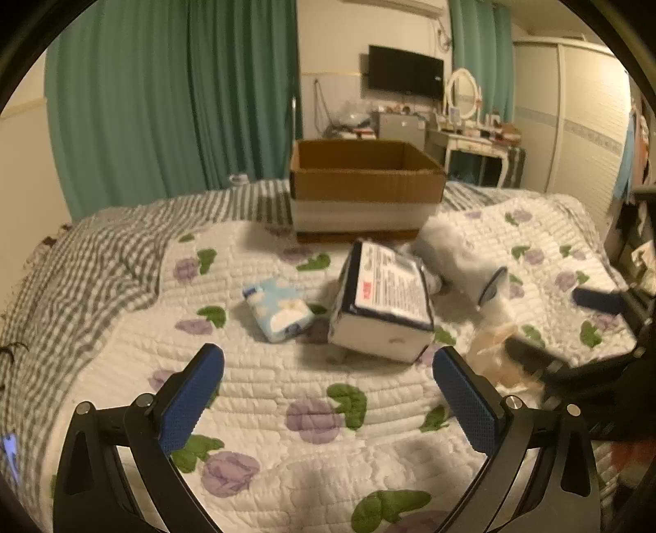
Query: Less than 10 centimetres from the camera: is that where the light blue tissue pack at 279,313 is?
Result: no
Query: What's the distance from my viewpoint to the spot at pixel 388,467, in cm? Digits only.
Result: 13.2
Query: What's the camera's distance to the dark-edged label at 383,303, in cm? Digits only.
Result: 19.1
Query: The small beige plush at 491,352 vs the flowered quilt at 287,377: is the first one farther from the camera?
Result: no
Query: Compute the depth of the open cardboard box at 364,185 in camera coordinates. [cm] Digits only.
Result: 29.1
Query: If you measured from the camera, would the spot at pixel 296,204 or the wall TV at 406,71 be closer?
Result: spot at pixel 296,204
